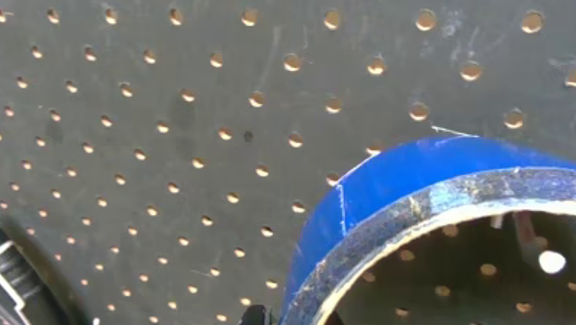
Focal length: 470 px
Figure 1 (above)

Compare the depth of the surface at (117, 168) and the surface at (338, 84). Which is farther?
The surface at (117, 168)
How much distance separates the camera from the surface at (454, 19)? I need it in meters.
Approximately 0.12 m
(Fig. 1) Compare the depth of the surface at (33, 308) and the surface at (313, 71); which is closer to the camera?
The surface at (313, 71)
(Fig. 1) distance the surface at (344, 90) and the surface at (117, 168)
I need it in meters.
Approximately 0.10 m
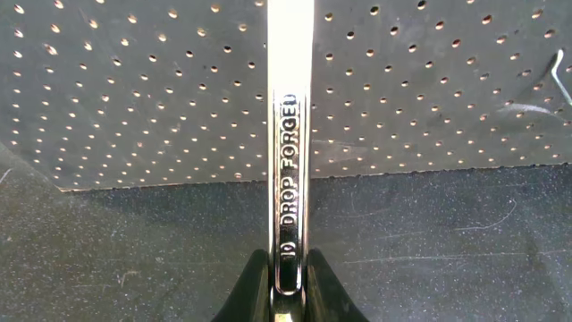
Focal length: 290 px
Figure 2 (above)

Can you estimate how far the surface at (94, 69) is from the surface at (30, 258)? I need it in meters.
Approximately 0.22 m
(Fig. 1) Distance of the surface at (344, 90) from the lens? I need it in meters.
Approximately 0.14 m
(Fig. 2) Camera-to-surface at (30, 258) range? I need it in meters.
Approximately 0.29 m
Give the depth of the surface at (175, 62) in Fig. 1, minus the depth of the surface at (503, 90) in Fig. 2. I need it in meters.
-0.04 m
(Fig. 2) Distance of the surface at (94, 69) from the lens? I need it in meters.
Approximately 0.20 m
